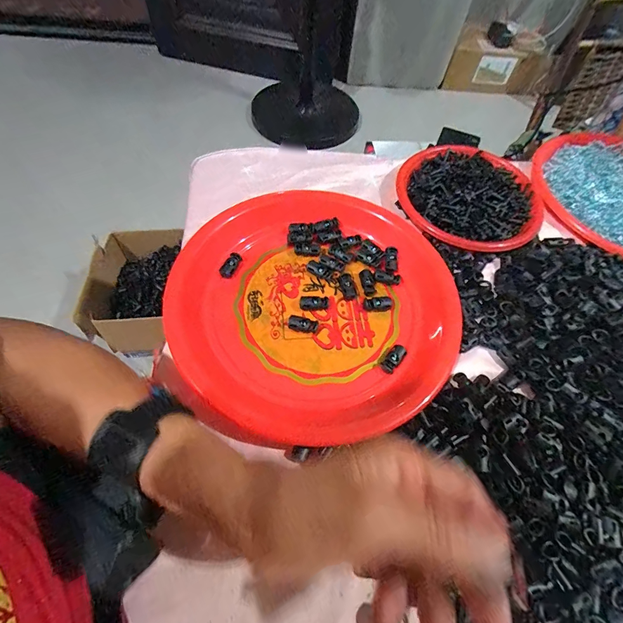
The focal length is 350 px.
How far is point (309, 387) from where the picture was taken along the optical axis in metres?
0.296

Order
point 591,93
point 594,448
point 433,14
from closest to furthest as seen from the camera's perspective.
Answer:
1. point 594,448
2. point 591,93
3. point 433,14

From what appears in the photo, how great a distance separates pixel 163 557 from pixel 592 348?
1.198 ft

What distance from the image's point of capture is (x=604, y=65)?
0.684 metres

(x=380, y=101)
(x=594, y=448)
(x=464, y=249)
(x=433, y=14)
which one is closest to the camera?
(x=594, y=448)

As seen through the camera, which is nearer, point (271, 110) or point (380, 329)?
point (380, 329)

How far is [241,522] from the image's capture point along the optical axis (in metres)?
0.158

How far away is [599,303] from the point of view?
0.304 meters

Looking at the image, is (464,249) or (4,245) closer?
(464,249)

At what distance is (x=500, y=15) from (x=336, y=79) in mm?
660

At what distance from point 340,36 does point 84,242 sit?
1.101 meters

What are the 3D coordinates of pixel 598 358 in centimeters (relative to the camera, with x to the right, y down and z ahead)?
(24.1, 3.9, 29.5)

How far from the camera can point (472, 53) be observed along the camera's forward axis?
130.7cm

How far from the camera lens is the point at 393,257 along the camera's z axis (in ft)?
1.194

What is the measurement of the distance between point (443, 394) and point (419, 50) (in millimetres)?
1490

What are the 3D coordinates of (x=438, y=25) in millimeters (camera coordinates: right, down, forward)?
(453, -1020, 1252)

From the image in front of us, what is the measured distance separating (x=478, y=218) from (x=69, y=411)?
0.398 meters

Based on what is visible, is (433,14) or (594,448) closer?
(594,448)

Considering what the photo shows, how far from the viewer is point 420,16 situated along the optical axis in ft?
4.027

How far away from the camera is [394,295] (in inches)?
13.65

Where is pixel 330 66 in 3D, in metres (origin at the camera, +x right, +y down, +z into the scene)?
(0.071, -0.898, 1.291)

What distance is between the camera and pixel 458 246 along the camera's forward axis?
37.4 centimetres

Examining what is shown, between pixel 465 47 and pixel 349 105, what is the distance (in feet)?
1.494
